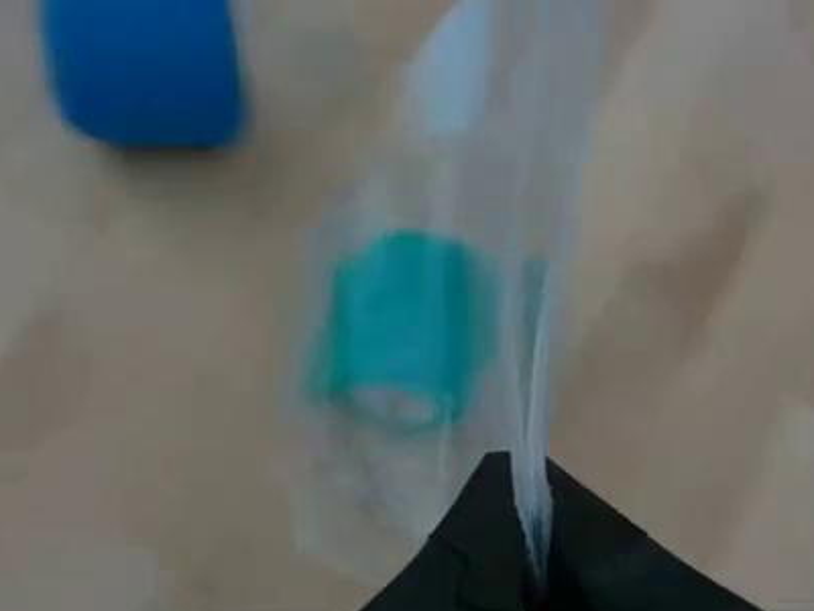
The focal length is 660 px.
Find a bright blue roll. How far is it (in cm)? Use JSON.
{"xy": [141, 60], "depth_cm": 19.7}
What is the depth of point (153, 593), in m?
0.213
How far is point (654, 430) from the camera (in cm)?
24.9
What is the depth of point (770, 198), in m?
0.275
